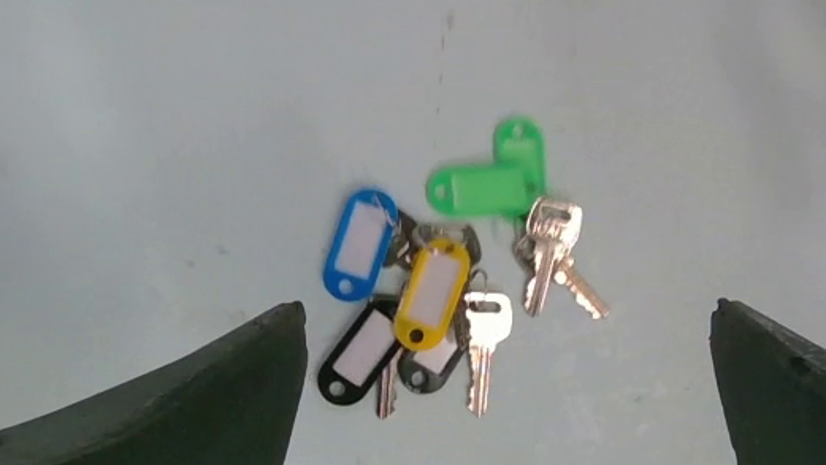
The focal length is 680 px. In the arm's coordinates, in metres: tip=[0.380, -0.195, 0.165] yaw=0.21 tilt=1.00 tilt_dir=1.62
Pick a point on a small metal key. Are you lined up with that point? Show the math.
Small metal key: at (485, 305)
Going straight down, the gripper lands at: (431, 318)
Offset right in the image ≈ 0.025 m
Offset up in the image ≈ 0.006 m
Image right, in the arm's axes = (cos(yaw), sin(yaw)) = (cos(0.21), sin(0.21)) = (0.978, 0.208)
Image up, in the arm's axes = (-sin(yaw), cos(yaw)) = (-0.208, 0.978)
Move = offset right · image right + offset up · image up = 0.025 · (0.978, 0.208) + 0.006 · (-0.208, 0.978) = (0.023, 0.011) m
Target = tip + move = (0.380, -0.195) + (0.023, 0.011) = (0.403, -0.184) m
Distance to move = √(0.023² + 0.011²) = 0.025 m
Lined up (within 0.02 m)? 0.025 ≥ 0.02, so no
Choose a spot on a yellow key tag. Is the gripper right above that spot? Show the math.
Yellow key tag: at (439, 273)
Going straight down, the gripper lands at: (431, 318)
Offset right in the image ≈ 0.003 m
Offset up in the image ≈ 0.019 m
Image right, in the arm's axes = (cos(yaw), sin(yaw)) = (cos(0.21), sin(0.21)) = (0.978, 0.208)
Image up, in the arm's axes = (-sin(yaw), cos(yaw)) = (-0.208, 0.978)
Move = offset right · image right + offset up · image up = 0.003 · (0.978, 0.208) + 0.019 · (-0.208, 0.978) = (-0.001, 0.019) m
Target = tip + move = (0.380, -0.195) + (-0.001, 0.019) = (0.379, -0.176) m
Distance to move = √((-0.001)² + 0.019²) = 0.019 m
Lined up (within 0.02 m)? 0.019 < 0.02, so yes
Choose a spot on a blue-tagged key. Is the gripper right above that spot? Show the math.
Blue-tagged key: at (370, 218)
Going straight down, the gripper lands at: (431, 318)
Offset right in the image ≈ -0.026 m
Offset up in the image ≈ 0.042 m
Image right, in the arm's axes = (cos(yaw), sin(yaw)) = (cos(0.21), sin(0.21)) = (0.978, 0.208)
Image up, in the arm's axes = (-sin(yaw), cos(yaw)) = (-0.208, 0.978)
Move = offset right · image right + offset up · image up = -0.026 · (0.978, 0.208) + 0.042 · (-0.208, 0.978) = (-0.034, 0.036) m
Target = tip + move = (0.380, -0.195) + (-0.034, 0.036) = (0.346, -0.159) m
Distance to move = √((-0.034)² + 0.036²) = 0.050 m
Lined up (within 0.02 m)? 0.050 ≥ 0.02, so no
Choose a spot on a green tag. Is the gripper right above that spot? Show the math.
Green tag: at (471, 188)
Going straight down, the gripper lands at: (431, 318)
Offset right in the image ≈ 0.017 m
Offset up in the image ≈ 0.057 m
Image right, in the arm's axes = (cos(yaw), sin(yaw)) = (cos(0.21), sin(0.21)) = (0.978, 0.208)
Image up, in the arm's axes = (-sin(yaw), cos(yaw)) = (-0.208, 0.978)
Move = offset right · image right + offset up · image up = 0.017 · (0.978, 0.208) + 0.057 · (-0.208, 0.978) = (0.005, 0.059) m
Target = tip + move = (0.380, -0.195) + (0.005, 0.059) = (0.385, -0.136) m
Distance to move = √(0.005² + 0.059²) = 0.059 m
Lined up (within 0.02 m)? 0.059 ≥ 0.02, so no
